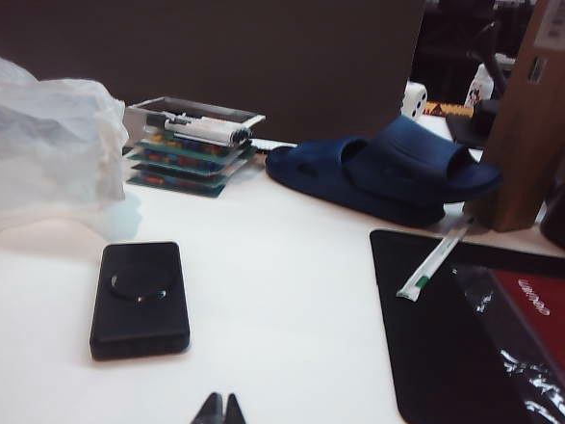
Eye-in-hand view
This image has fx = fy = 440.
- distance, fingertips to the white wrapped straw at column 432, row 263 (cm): 41.0
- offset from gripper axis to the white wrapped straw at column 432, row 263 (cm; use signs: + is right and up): 18.1, -18.9
